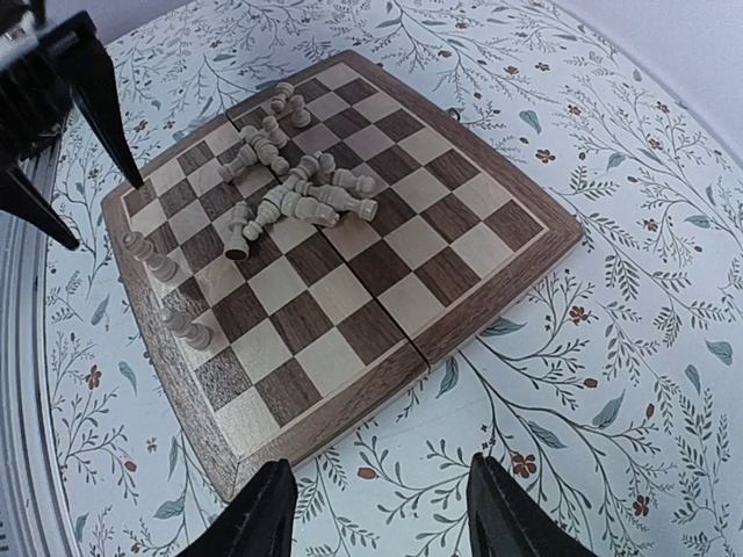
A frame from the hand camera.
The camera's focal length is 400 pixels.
How far is the board near (383,267) from the end of the gripper fingers? Use inches.
6.3 inches

